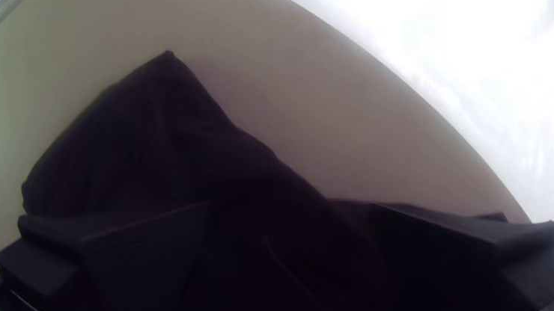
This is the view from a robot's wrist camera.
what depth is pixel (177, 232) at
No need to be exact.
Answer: about 8 centimeters
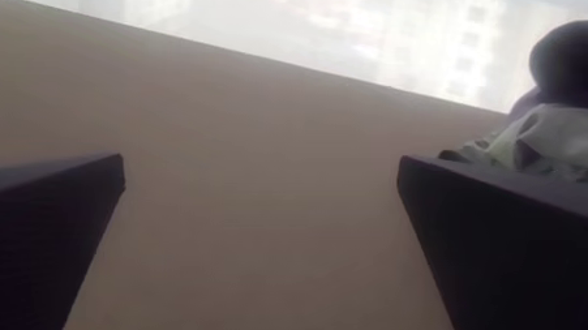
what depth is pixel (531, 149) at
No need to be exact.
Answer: about 29 centimeters
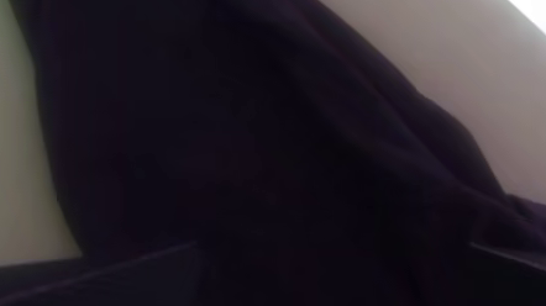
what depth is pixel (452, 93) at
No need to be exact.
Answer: about 23 centimeters
